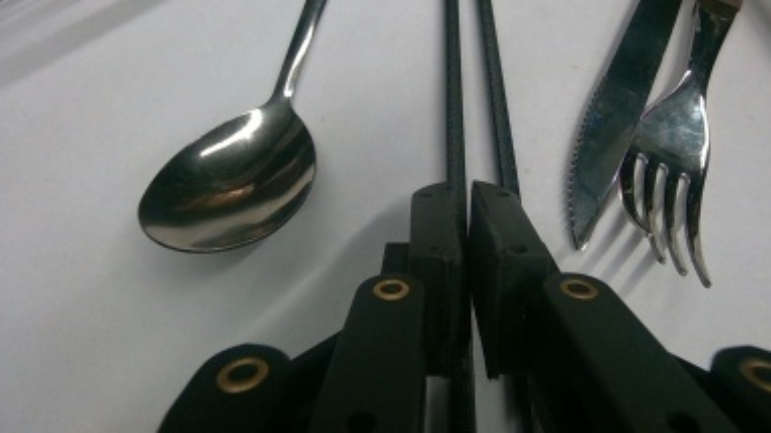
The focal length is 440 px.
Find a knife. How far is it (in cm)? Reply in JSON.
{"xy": [617, 105], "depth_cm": 13.0}
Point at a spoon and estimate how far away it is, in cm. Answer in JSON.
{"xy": [226, 192], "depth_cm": 9.5}
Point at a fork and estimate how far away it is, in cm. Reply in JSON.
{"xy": [671, 148], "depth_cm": 12.7}
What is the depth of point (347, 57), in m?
0.14
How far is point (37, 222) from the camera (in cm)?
10.9
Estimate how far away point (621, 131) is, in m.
0.13
